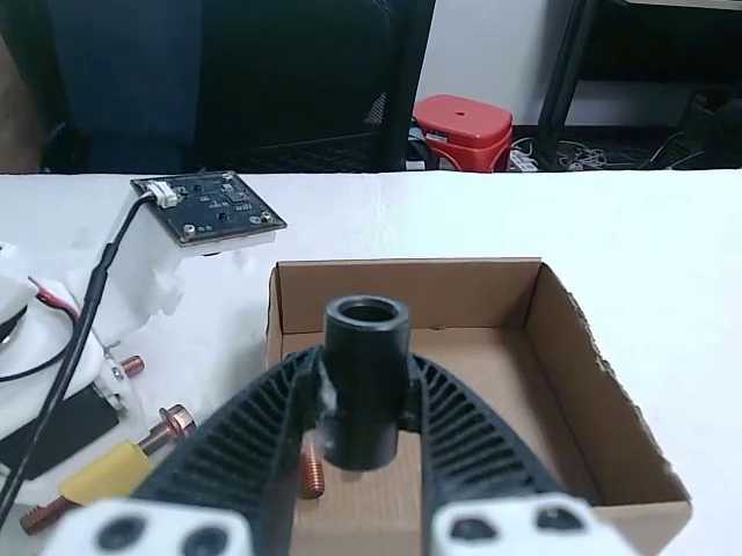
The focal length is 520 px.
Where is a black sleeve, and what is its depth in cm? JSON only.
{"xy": [366, 346], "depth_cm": 11.3}
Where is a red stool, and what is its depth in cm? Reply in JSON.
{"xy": [460, 130], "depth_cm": 122.2}
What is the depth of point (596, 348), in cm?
24.2
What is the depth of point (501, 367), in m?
0.287
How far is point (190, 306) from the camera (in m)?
0.314
